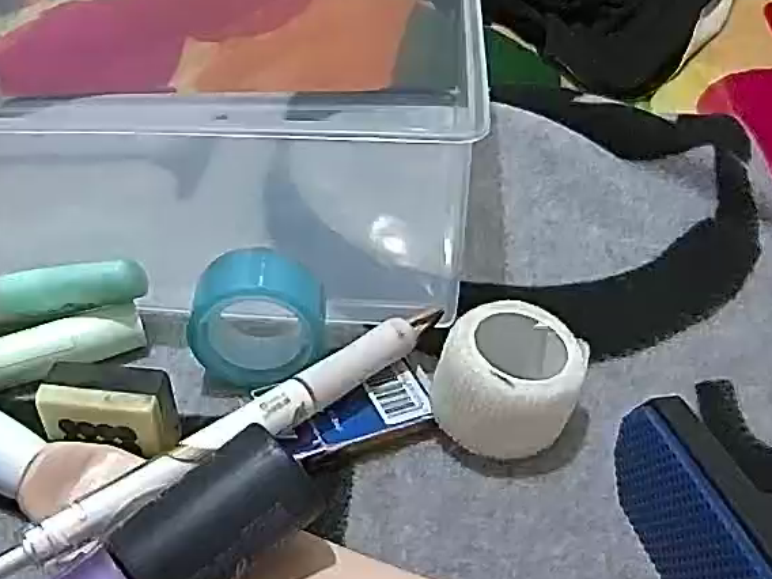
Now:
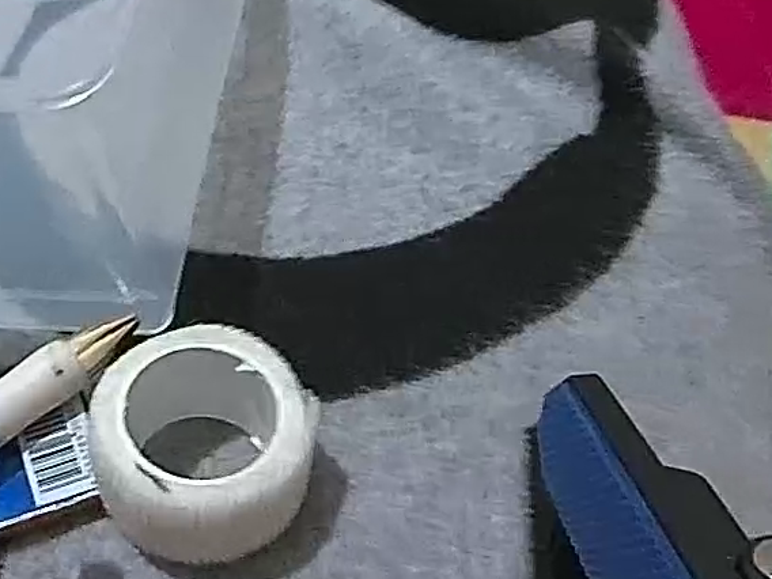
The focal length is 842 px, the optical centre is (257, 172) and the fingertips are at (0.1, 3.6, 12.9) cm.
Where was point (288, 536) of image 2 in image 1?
[560, 442]
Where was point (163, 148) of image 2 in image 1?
[461, 200]
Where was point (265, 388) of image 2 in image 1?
[556, 337]
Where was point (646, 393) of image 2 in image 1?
[766, 367]
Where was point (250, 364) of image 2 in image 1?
[544, 324]
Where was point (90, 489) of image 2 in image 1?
[425, 414]
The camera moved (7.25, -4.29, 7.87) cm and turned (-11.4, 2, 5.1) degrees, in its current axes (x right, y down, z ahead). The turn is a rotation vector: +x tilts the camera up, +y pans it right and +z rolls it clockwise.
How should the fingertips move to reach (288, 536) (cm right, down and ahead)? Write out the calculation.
In image 1: (560, 442)
Lens distortion: noticeable, but triangulation still works here
With the camera's turn undone = (560, 442) rotated by (11.4, -2, -5.1) degrees = (531, 239)
Disparity in y = 239 − 536 = -297 px
Pixels from centre = 239 − 172 = 67 px
Depth = (focal length × move down − pixels from centre × move ahead) ÷ disparity = (842 × (-4.29) − 67 × 7.87) ÷ (-297) = (-3612.18 − 527.29) ÷ (-297) = -4139.47 ÷ (-297) = 13.9 cm
Right of the camera ≈ 0.6 cm
Down from the camera ≈ 6.4 cm
From the fingertips = (right, down, depth) − fingertips = (0.6, 6.4, 13.9) − (0.1, 3.6, 12.9) = (0.5, 2.8, 1.0) cm
Would closing now pinch that exact spot? no
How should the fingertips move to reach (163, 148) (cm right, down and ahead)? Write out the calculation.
In image 1: (461, 200)
Lens distortion: small
With the camera's turn undone = (461, 200) rotated by (11.4, -2, -5.1) degrees = (427, 15)
Disparity in x = 427 − 163 = 264 px
Pixels from centre = 427 − 257 = 170 px
Depth = (focal length × move right − pixels from centre × move ahead) ÷ disparity = (842 × 7.25 − 170 × 7.87) ÷ 264 = (6104.5 − 1337.9) ÷ 264 = 4766.6 ÷ 264 = 18.1 cm
Right of the camera = (x − centre x) × depth ÷ focal length = (163 − 257) × 18.1 ÷ 842 = -2.0 cm
Down from the camera = (y − centre y) × depth ÷ focal length = (148 − 172) × 18.1 ÷ 842 = -0.5 cm
From the fingertips = (right, down, depth) − fingertips = (-2.0, -0.5, 18.1) − (0.1, 3.6, 12.9) = (-2.1, -4.1, 5.2) cm
Would closing now pinch that exact spot? no
